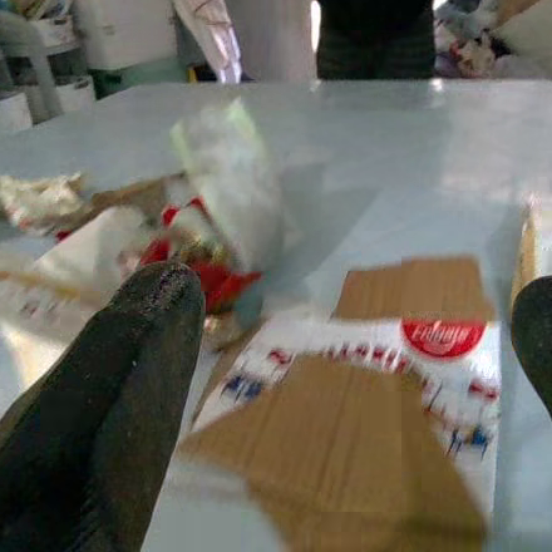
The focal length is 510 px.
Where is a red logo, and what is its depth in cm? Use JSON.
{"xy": [439, 339], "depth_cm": 21.6}
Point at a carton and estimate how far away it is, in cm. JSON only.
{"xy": [336, 451], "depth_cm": 17.9}
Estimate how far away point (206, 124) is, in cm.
28.7
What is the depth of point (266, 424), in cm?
19.0
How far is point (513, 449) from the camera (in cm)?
18.7
